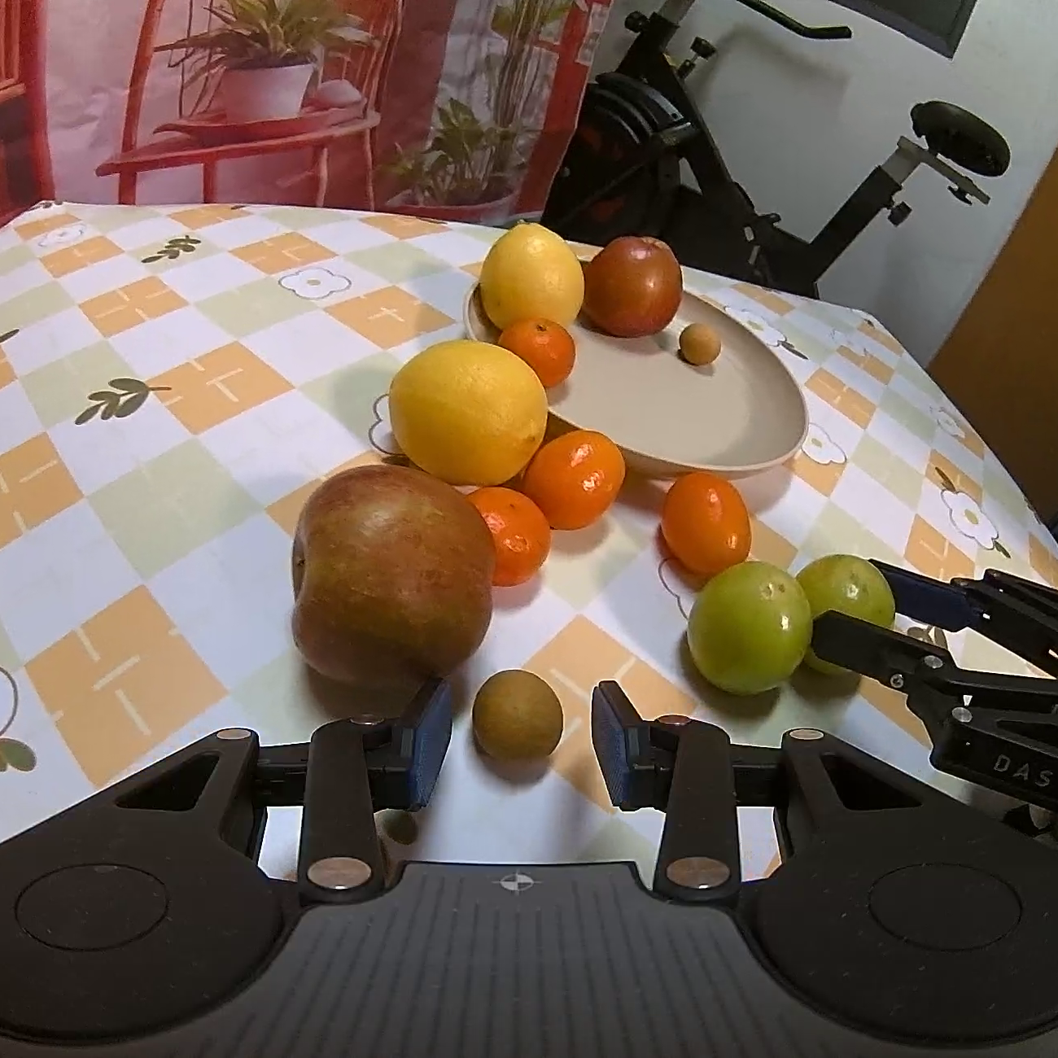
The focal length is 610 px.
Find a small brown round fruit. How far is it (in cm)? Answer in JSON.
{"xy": [514, 710], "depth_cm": 16.8}
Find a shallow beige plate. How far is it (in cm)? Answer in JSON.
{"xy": [732, 417], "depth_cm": 32.6}
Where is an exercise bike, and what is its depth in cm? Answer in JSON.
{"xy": [641, 123], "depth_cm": 104.3}
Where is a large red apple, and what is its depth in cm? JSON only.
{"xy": [632, 277], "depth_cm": 31.5}
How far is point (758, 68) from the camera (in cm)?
102.9
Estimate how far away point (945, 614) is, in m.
0.209
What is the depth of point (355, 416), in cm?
26.1
